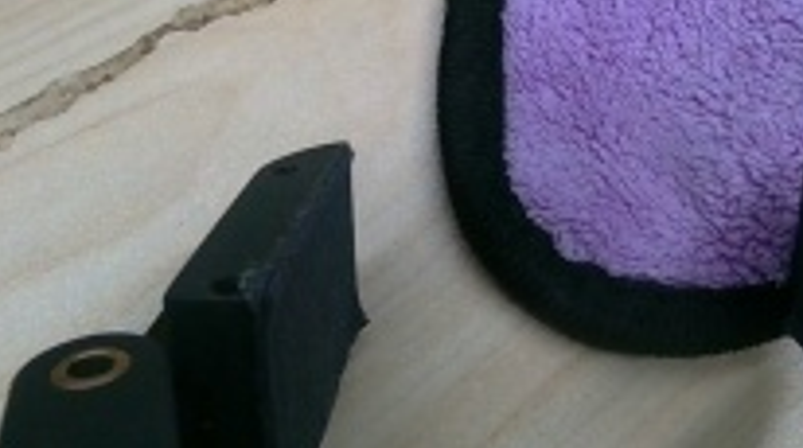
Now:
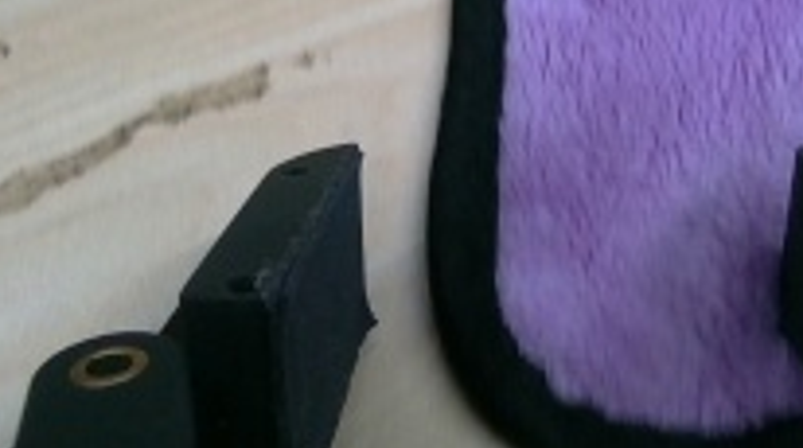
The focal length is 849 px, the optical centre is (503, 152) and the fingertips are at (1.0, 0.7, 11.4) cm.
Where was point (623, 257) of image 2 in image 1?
[626, 131]
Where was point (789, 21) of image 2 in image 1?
out of view
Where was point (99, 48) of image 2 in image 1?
out of view
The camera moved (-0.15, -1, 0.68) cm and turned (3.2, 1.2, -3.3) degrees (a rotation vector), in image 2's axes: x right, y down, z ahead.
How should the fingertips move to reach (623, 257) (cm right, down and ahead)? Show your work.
In image 1: (626, 131)
Lens distortion: small
Corrected for the turn = (626, 131) rotated by (-3.2, -1.2, 3.3) degrees = (608, 185)
Disparity in y = 185 - 257 = -72 px
Pixels from centre = 185 - 152 = 33 px
Depth = (focal length * move down - pixels from centre * move ahead) / disparity = (849 * (-1) - 33 * 0.68) / (-72) = (-849 - 22.44) / (-72) = -871.44 / (-72) = 12.1 cm
Right of the camera = (x - centre x) * depth / focal length = (623 - 503) * 12.1 / 849 = 1.7 cm
Down from the camera = (y - centre y) * depth / focal length = (257 - 152) * 12.1 / 849 = 1.5 cm
Offset = (right, down, depth) - fingertips = (1.7, 1.5, 12.1) - (1.0, 0.7, 11.4) = (0.7, 0.8, 0.7) cm
Between the fingers? yes
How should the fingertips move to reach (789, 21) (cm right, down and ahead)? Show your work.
In image 1: out of view, so can't triangulate
Depth ~ 14.2 cm
Right of the camera = (x - centre x) * depth / focal length = (789 - 503) * 14.2 / 849 = 4.8 cm
Down from the camera = (y - centre y) * depth / focal length = (21 - 152) * 14.2 / 849 = -2.2 cm
Offset = (right, down, depth) - fingertips = (4.8, -2.2, 14.2) - (1.0, 0.7, 11.4) = (3.8, -2.9, 2.8) cm
Between the fingers? no
